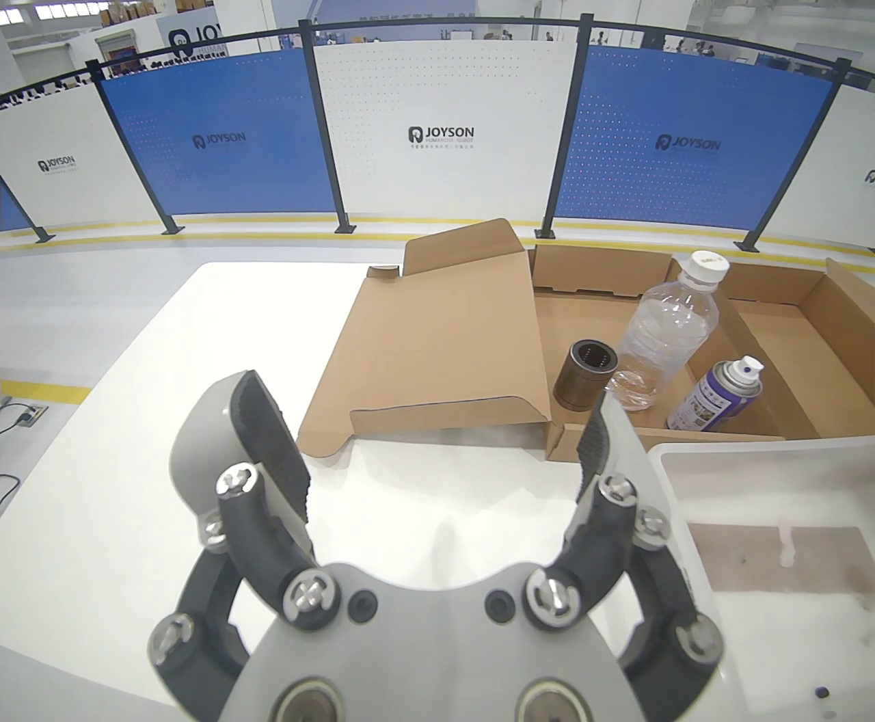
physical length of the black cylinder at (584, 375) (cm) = 8.3
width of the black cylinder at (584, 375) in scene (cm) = 4.7
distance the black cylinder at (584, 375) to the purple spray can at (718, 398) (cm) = 11.9
